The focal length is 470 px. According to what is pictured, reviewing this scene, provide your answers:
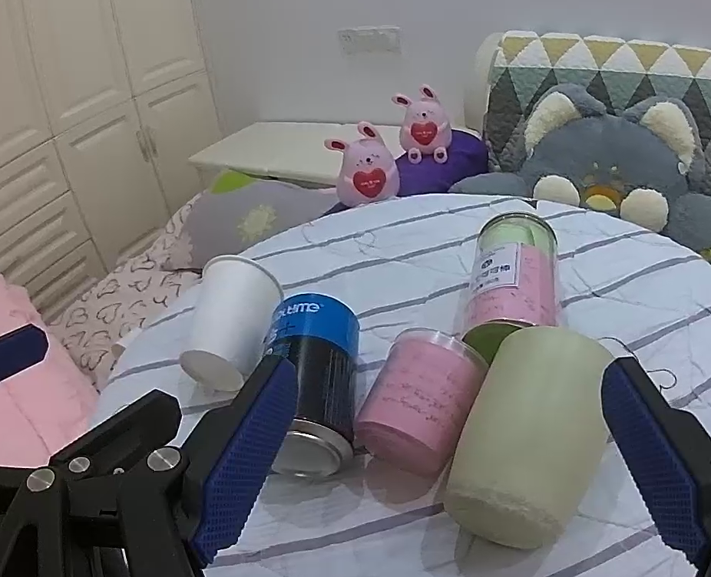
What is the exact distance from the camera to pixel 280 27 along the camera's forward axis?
1.553m

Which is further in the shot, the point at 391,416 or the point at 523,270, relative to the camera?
the point at 523,270

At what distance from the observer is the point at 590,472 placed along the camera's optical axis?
0.620ft

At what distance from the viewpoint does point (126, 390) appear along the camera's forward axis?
1.214ft

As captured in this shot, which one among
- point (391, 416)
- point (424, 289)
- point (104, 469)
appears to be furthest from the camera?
point (424, 289)

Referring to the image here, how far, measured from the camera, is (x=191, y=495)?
0.075 m

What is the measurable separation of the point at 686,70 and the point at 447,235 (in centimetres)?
77.9

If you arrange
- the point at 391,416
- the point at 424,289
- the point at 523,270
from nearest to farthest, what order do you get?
the point at 391,416, the point at 523,270, the point at 424,289

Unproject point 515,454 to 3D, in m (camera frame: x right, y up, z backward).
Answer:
(0.070, -0.077, -0.198)

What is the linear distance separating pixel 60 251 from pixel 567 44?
1.886 meters

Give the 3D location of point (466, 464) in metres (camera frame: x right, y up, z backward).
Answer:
(0.049, -0.084, -0.209)

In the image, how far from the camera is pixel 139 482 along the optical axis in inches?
2.94

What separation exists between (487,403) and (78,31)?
6.409 feet

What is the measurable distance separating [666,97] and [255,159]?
3.996ft

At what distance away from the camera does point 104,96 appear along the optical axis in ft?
5.286

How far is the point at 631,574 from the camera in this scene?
177 millimetres

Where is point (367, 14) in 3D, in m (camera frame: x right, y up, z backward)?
(0.007, 0.854, -1.311)

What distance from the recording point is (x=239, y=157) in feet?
5.101

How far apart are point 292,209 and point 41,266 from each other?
1.167 meters

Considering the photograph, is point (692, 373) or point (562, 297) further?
point (562, 297)

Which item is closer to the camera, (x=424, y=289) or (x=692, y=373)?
(x=692, y=373)

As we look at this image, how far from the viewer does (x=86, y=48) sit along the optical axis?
1.471 metres

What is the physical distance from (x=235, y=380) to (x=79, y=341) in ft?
3.667
